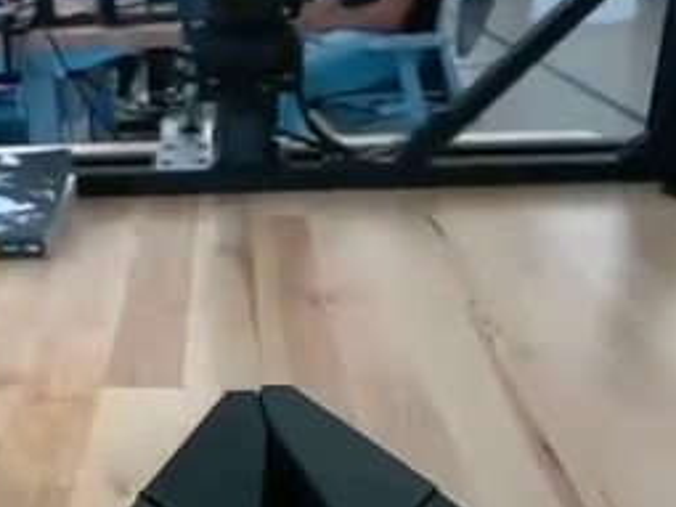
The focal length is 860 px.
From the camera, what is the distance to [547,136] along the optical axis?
33.94 inches

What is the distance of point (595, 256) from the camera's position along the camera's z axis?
0.646 meters

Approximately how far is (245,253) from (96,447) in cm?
25.7

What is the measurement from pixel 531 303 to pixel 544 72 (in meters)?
0.409

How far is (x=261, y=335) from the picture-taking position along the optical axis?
52.3 cm

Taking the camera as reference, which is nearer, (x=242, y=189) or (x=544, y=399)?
(x=544, y=399)

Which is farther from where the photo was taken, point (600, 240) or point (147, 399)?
point (600, 240)

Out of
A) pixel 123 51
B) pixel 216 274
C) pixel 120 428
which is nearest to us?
pixel 120 428

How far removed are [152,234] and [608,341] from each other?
339 millimetres

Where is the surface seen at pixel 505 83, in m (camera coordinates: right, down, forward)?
(0.135, -0.142, 0.760)

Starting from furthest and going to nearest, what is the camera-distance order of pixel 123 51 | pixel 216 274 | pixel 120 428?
pixel 123 51
pixel 216 274
pixel 120 428

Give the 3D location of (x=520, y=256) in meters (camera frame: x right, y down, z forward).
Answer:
(0.126, 0.002, 0.644)

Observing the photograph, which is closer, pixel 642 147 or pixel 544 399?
pixel 544 399

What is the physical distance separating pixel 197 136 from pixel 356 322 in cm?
36.8

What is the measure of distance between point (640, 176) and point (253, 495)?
785mm

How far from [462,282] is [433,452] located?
0.201m

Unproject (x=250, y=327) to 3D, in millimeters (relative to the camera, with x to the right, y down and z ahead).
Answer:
(-55, 46, 530)

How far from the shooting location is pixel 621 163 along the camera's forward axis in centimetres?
80.5

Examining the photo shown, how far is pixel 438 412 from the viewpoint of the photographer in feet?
1.474

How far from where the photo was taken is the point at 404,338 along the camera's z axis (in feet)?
1.724

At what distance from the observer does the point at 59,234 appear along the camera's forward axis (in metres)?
0.658

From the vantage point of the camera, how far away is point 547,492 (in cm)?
39.5

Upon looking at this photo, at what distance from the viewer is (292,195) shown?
0.762m
